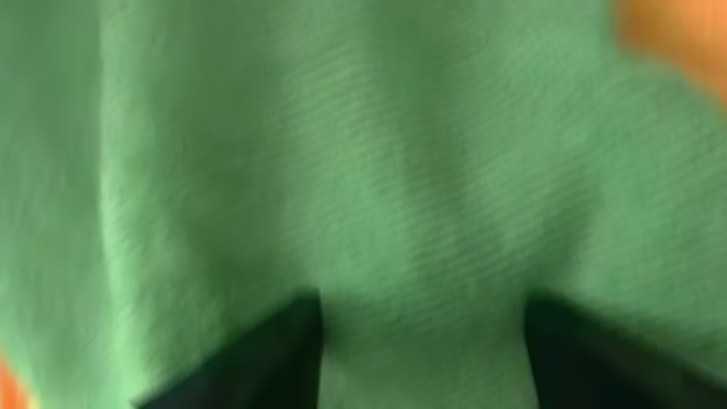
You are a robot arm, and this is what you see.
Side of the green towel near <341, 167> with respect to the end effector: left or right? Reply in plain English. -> From what I can see, left.
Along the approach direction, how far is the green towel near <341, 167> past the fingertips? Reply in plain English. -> The green towel near <341, 167>: 7 mm.
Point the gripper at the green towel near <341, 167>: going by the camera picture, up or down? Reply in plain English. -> Nudge it up.
